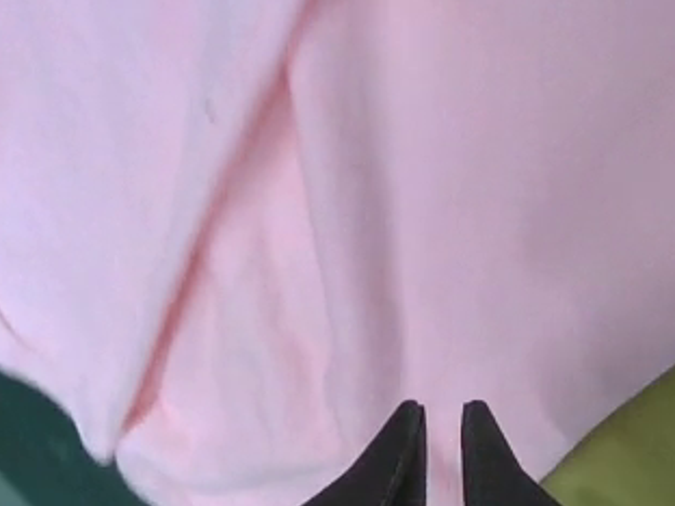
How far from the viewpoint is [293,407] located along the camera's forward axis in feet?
0.821

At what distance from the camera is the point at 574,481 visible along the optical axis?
190mm

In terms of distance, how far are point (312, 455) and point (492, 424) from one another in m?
0.138

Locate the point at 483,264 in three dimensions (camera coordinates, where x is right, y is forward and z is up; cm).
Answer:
(3.1, 17.7, -0.3)

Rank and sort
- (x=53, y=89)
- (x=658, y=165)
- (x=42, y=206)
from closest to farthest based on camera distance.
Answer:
1. (x=658, y=165)
2. (x=53, y=89)
3. (x=42, y=206)

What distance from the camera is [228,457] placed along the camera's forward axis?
0.291 meters

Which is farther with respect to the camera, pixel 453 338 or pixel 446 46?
pixel 453 338

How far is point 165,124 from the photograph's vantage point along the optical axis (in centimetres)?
22.3

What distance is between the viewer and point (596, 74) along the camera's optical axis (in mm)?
140

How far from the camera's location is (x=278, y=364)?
24.4cm

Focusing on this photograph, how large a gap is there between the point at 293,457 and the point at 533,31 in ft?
0.534

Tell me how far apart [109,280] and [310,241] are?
0.319ft

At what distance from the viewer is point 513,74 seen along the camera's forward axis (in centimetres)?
15.1

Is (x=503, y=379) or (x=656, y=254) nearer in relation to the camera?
(x=656, y=254)

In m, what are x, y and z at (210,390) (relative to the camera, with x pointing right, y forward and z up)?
(-0.039, 0.276, -0.043)

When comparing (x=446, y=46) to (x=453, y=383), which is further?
(x=453, y=383)

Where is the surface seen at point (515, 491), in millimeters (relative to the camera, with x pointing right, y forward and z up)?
(21, 98, -28)

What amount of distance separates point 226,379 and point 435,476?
0.166m

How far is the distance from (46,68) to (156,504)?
0.600 ft

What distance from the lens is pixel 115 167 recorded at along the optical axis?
0.811 feet

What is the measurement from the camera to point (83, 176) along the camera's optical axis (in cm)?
26.0

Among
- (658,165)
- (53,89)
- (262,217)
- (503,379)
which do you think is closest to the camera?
(658,165)

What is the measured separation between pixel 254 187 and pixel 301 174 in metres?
0.018
